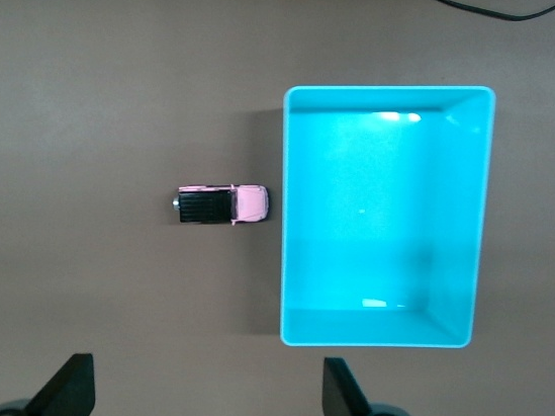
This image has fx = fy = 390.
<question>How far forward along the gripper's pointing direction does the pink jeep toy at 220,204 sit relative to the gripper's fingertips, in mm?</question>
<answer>379 mm</answer>
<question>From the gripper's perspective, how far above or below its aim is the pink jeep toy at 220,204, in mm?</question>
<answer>Up: 38 mm</answer>
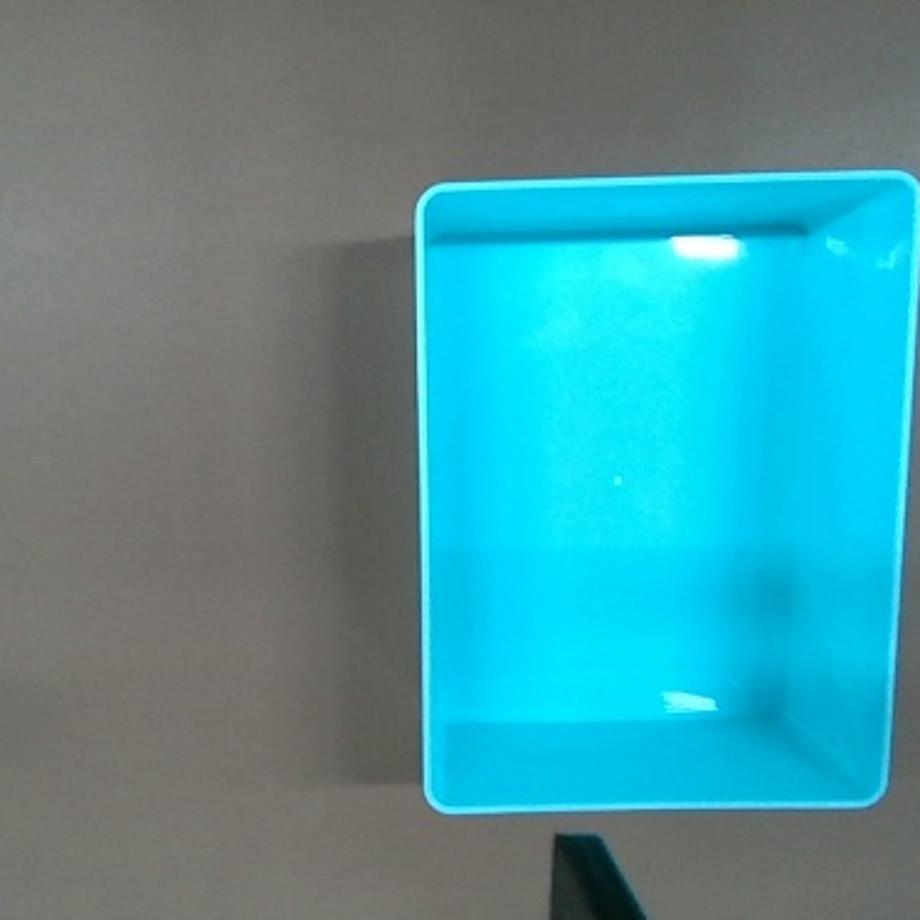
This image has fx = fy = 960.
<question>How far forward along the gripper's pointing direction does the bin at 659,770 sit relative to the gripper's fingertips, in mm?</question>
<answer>356 mm</answer>
